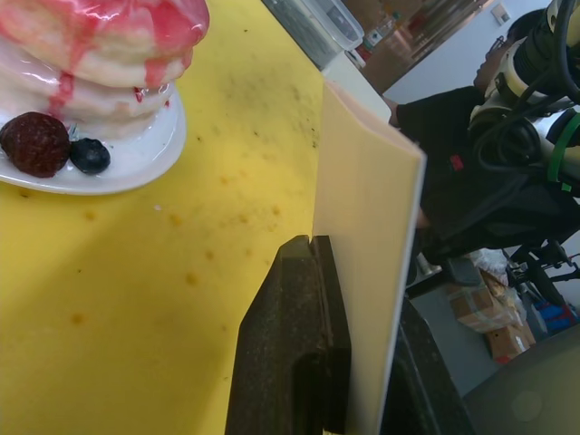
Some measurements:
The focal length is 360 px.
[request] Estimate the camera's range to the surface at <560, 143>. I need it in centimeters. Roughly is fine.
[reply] About 25 cm.
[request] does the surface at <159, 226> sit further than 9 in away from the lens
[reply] no
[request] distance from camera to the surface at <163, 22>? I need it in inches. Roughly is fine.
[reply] Estimated at 4 in.
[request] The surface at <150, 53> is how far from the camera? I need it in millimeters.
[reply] It's about 108 mm away.
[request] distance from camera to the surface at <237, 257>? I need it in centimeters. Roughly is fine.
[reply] It's 16 cm away.
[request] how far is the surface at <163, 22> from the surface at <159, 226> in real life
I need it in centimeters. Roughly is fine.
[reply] That's roughly 7 cm.
